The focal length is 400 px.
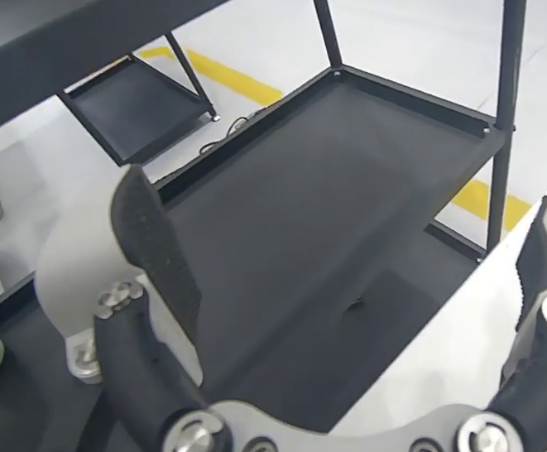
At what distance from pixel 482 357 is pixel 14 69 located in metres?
0.247

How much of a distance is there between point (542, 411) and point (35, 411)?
573 millimetres

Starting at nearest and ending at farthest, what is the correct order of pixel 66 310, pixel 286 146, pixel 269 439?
pixel 269 439
pixel 66 310
pixel 286 146

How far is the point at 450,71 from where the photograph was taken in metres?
1.276

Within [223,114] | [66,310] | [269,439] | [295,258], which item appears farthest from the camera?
[223,114]

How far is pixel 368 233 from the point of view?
49.6 centimetres

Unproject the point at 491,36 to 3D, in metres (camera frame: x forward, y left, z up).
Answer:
(1.328, -0.828, 0.722)

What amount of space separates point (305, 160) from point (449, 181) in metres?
0.231

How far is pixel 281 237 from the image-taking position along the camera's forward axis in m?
0.547

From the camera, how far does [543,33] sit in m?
1.242

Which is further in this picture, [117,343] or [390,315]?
[390,315]

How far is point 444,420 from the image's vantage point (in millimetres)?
62

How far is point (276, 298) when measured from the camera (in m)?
0.492

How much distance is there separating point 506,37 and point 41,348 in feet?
2.273

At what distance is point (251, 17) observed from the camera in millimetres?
2072

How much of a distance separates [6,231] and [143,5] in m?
1.651

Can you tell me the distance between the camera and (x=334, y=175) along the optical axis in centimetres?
58.2

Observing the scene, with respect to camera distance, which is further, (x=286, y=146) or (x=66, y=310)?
(x=286, y=146)

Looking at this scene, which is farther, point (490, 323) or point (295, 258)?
point (295, 258)

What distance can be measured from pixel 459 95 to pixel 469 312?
3.993ft

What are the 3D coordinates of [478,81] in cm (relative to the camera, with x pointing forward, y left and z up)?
(120.3, -68.9, 48.5)

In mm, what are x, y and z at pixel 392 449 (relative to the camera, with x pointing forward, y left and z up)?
(62, -18, -34)

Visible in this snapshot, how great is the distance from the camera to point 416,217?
483 mm
